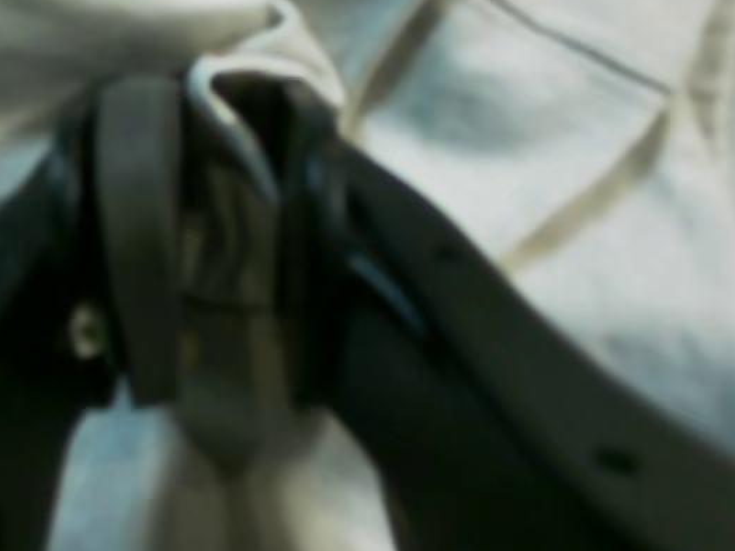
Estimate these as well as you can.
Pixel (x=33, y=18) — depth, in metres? 0.102 metres
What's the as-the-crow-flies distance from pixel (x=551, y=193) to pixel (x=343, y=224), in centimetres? 4.7 centimetres
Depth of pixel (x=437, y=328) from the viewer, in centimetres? 7.5 centimetres
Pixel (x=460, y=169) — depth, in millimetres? 123 millimetres
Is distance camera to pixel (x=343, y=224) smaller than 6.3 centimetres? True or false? false
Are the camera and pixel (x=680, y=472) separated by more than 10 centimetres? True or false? false
